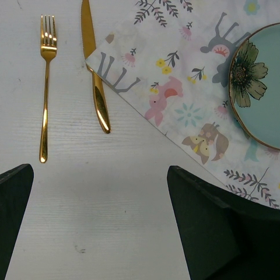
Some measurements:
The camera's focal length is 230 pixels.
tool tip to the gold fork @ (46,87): 227 mm
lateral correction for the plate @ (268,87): 254 mm right
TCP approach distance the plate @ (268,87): 211 mm
